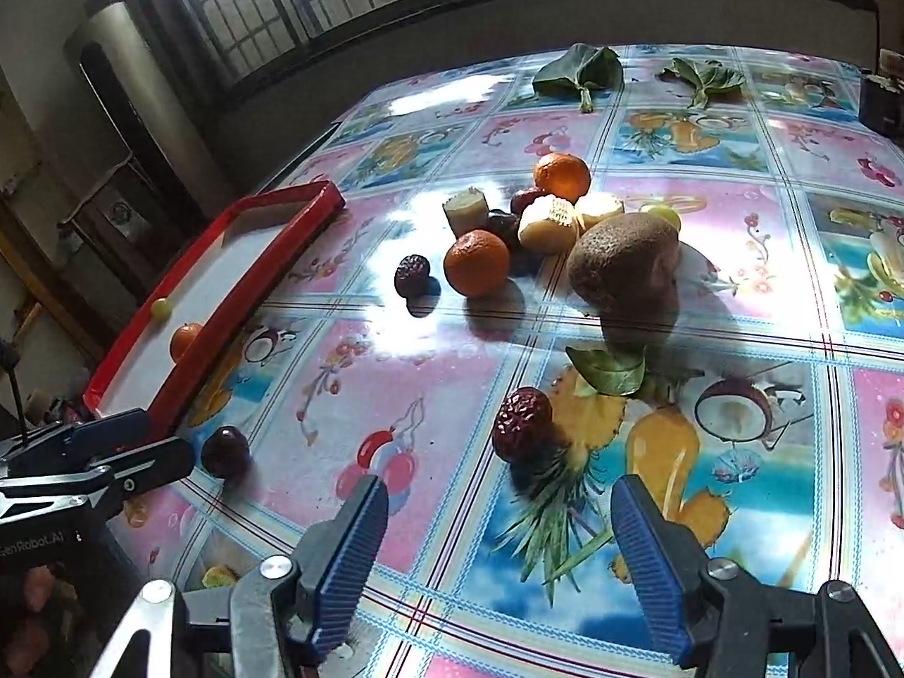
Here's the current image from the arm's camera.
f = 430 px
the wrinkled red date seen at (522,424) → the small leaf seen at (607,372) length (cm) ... 4.9
